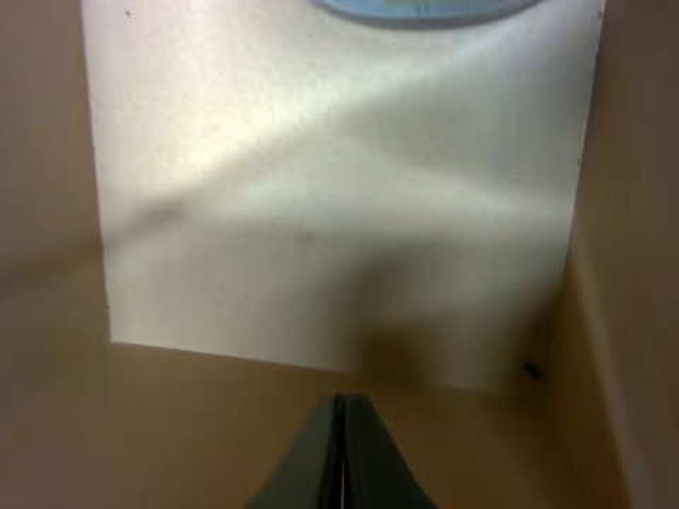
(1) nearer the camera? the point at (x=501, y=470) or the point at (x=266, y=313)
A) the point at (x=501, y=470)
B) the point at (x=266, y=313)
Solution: A
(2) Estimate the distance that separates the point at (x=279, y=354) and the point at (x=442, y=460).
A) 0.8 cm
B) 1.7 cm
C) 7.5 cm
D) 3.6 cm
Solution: C
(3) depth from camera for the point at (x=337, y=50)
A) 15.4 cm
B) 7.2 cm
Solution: A
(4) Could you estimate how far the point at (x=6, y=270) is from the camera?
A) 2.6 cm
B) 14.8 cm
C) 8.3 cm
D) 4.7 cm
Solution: B
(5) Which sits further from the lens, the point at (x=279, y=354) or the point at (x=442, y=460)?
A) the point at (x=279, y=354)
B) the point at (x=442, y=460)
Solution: A
